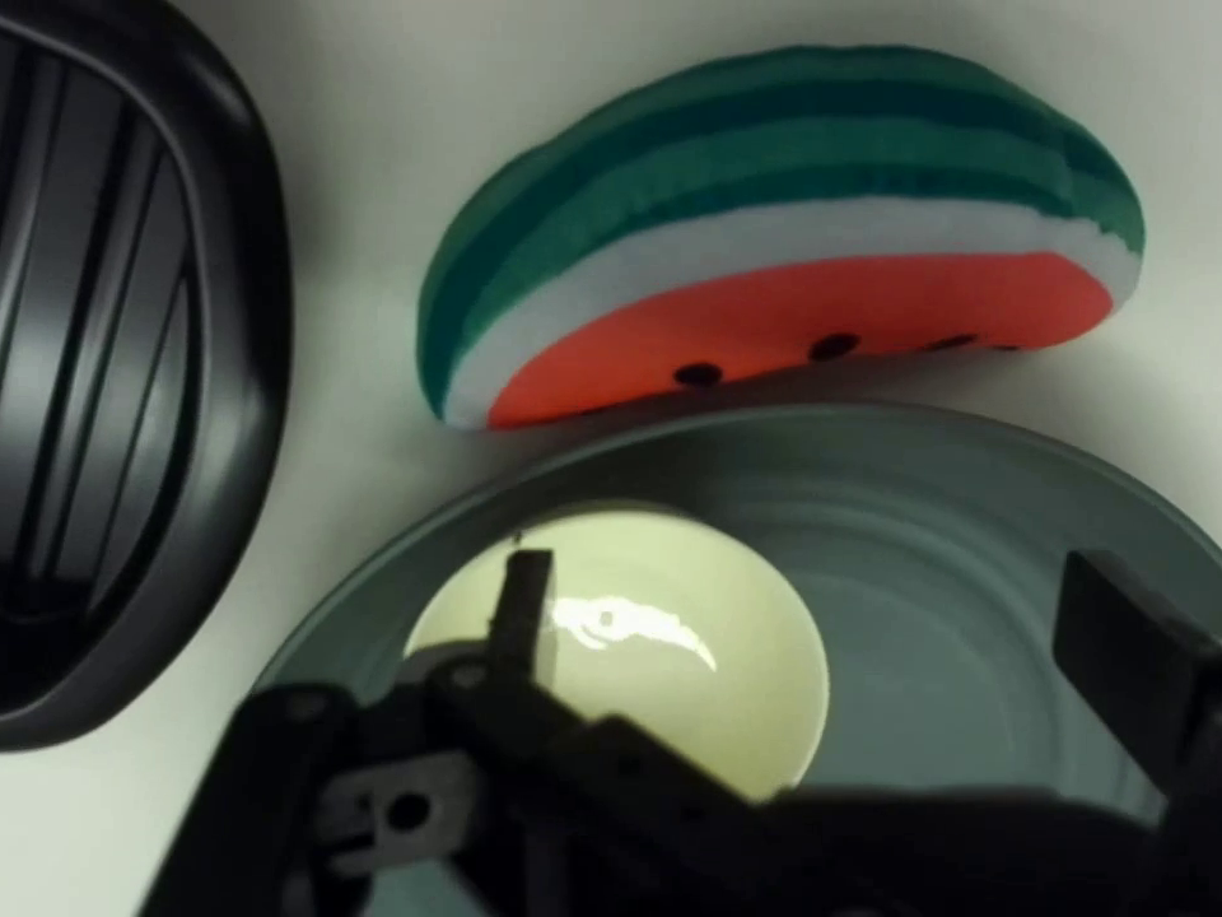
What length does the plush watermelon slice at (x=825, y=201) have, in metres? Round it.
0.12 m
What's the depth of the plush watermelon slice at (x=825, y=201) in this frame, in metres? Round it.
0.14 m
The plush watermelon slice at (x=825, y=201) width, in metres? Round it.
0.05 m
